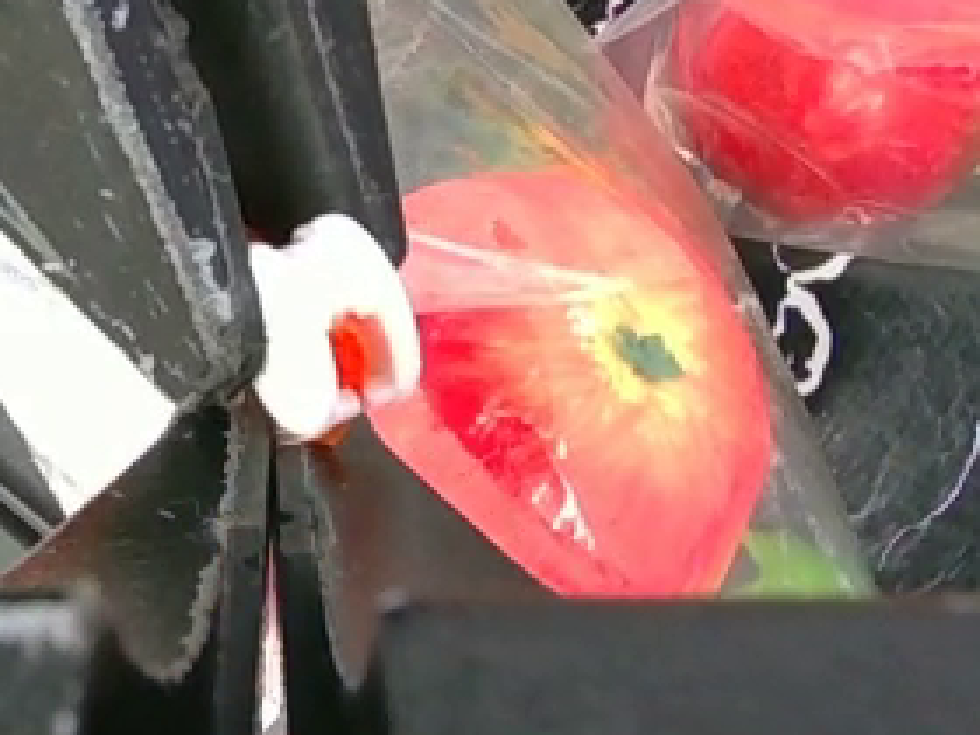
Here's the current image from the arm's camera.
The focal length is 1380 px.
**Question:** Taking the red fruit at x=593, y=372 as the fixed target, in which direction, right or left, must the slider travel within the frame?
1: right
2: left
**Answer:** 1

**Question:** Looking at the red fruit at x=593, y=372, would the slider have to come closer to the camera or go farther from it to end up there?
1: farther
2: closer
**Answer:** 1

